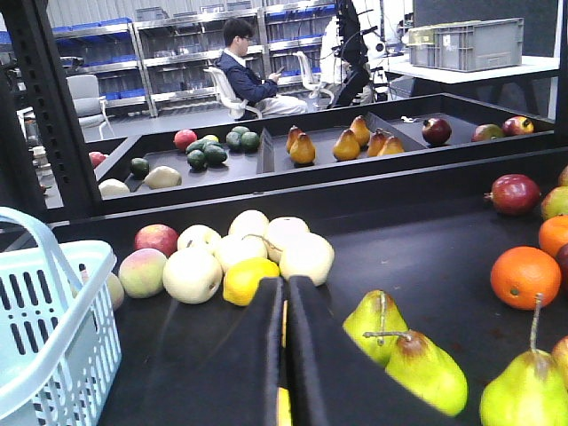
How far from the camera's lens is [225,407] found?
0.06 meters

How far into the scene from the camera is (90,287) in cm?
43.8

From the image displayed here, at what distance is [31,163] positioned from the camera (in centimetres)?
92.3

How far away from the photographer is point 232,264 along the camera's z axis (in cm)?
67.0

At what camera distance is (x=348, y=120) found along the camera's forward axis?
5.443 feet

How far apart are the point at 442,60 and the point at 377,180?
177.4 centimetres

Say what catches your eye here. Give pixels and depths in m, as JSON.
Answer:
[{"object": "basket", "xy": [35, 319], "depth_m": 0.553}]

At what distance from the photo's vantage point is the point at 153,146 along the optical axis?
1.62 m

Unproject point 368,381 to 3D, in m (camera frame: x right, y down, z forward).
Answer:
(0.014, 0.029, 0.071)

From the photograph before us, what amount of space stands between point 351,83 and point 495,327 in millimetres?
2181

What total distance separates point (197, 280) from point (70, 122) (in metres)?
0.45

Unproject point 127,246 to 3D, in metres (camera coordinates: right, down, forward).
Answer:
(-0.307, 0.092, 0.879)

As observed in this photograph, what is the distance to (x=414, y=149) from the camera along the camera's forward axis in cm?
110.3

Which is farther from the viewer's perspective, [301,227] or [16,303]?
[301,227]

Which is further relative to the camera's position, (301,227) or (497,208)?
(497,208)

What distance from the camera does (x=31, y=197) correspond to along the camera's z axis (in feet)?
2.99

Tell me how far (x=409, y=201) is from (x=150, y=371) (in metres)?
0.59

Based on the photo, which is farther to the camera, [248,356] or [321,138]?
[321,138]
